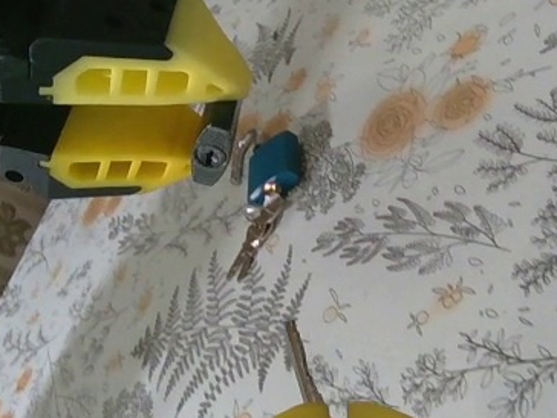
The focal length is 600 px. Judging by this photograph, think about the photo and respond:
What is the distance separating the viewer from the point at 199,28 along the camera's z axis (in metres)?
0.196

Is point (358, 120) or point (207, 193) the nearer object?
point (358, 120)

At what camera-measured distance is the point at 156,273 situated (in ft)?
1.389

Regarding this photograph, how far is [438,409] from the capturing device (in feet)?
0.692

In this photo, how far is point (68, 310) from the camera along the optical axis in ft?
1.668

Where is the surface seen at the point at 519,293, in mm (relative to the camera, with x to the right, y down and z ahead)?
(87, 30, 208)

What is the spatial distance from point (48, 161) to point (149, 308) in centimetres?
21.5

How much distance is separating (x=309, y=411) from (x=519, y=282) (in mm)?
149

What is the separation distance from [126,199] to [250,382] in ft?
0.915

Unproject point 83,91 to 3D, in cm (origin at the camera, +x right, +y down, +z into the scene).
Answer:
(-5.9, -3.6, 18.6)

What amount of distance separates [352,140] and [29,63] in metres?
0.189

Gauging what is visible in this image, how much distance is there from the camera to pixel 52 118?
0.702 ft

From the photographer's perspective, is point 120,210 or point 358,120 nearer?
point 358,120

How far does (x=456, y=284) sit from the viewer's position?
231 mm

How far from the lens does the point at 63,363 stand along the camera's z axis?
1.530 ft

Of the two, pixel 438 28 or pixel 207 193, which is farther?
pixel 207 193

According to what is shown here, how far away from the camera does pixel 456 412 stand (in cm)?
20.5

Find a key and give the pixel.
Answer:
(300, 366)
